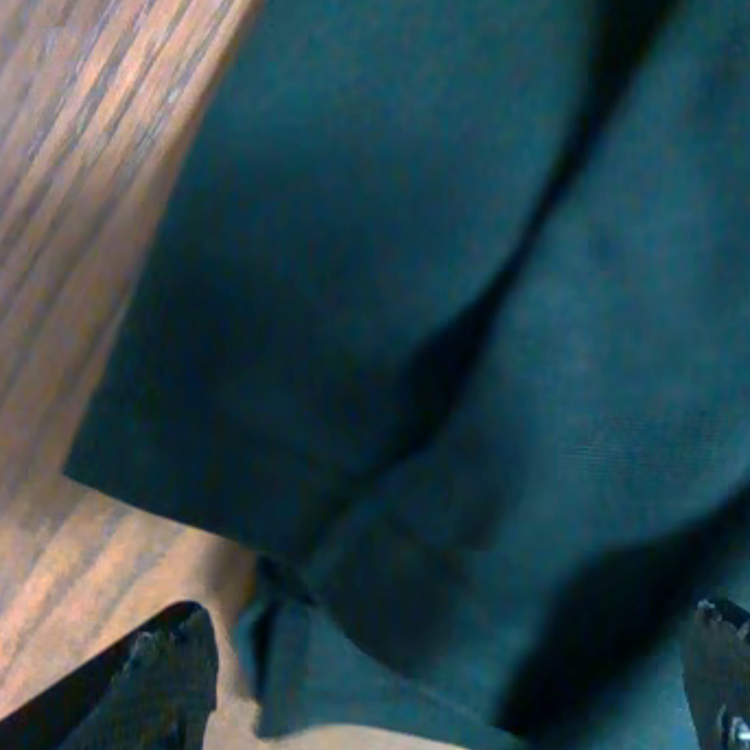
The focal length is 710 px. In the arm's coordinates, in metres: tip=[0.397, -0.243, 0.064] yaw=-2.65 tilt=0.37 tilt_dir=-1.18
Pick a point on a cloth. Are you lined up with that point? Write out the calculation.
Cloth: pixel (639, 267)
Going straight down, the gripper lands at: (437, 507)
Error right in the image ≈ 0.039 m
Error up in the image ≈ 0.053 m
Image right, in the arm's axes = (cos(yaw), sin(yaw)) = (cos(-2.65), sin(-2.65)) = (-0.882, -0.472)
Image up, in the arm's axes = (-sin(yaw), cos(yaw)) = (0.472, -0.882)
Move = error right · image right + error up · image up = 0.039 · (-0.882, -0.472) + 0.053 · (0.472, -0.882) = (-0.009, -0.065) m
Goal = tip + move = (0.397, -0.243) + (-0.009, -0.065) = (0.388, -0.308) m
Distance to move = √((-0.009)² + (-0.065)²) = 0.066 m
Lined up (within 0.02 m)? 0.066 ≥ 0.02, so no
